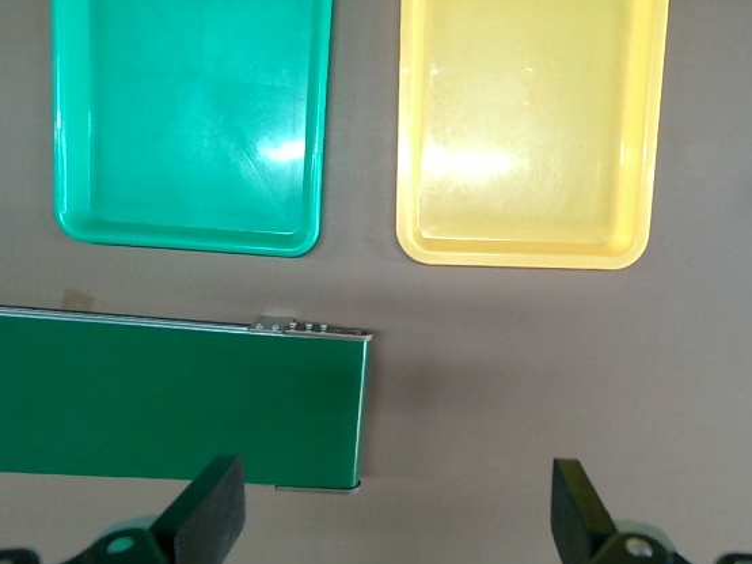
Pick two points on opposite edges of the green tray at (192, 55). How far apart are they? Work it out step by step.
Real size ≈ 25.1 cm
Edges: (56, 104), (325, 104)
Size in pixels = 325 − 56 = 269 px
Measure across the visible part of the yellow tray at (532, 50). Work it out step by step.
Real size ≈ 26.3 cm
Edges: (400, 105), (658, 111)
Size in pixels = √((658 − 400)² + (111 − 105)²) = 258 px
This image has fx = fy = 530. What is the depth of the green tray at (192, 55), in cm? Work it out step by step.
Depth = focal length × real size / size in pixels = 530 × 25.1 / 269 = 49.5 cm
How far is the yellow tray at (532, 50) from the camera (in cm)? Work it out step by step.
Depth = focal length × real size / size in pixels = 530 × 26.3 / 258 = 54.0 cm
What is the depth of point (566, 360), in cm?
59.0
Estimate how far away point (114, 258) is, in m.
0.536
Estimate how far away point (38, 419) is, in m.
0.480
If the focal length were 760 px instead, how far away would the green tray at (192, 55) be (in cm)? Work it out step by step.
Depth = focal length × real size / size in pixels = 760 × 25.1 / 269 = 70.9 cm
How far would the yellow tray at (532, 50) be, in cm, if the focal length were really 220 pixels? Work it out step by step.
Depth = focal length × real size / size in pixels = 220 × 26.3 / 258 = 22.4 cm
